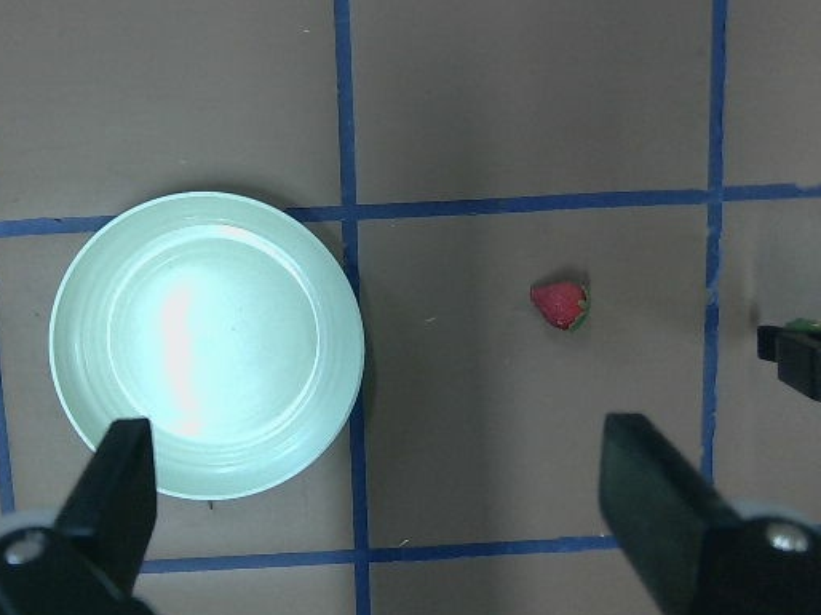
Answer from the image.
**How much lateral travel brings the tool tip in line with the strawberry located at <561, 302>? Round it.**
The lateral move that lines the hand up with the strawberry located at <561, 302> is 13 cm to the right.

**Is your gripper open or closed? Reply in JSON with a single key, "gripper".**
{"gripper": "open"}

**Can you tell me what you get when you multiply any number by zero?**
Any number multiplied by zero gives zero.

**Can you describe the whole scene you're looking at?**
I see a grey surface marked into a grid with blue tape. An empty pale green plate sits on the left, and a red strawberry lies to the right of it. My two dark gripper fingers show at the bottom, and a black object with something green by it is at the right edge.

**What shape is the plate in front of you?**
Round, like a circle

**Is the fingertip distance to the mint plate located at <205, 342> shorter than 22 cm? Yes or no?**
no

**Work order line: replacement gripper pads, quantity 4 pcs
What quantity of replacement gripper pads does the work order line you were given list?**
The work order lists 4 pcs of replacement gripper pads.

